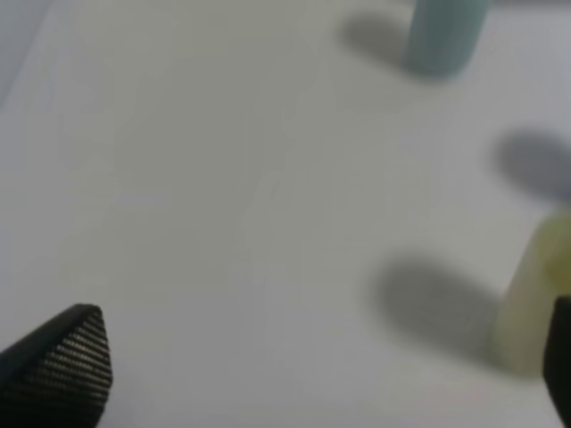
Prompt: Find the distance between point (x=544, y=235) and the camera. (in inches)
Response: 12.1 in

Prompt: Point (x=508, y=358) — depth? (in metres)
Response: 0.337 m

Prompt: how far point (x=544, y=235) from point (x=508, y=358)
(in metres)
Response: 0.083 m

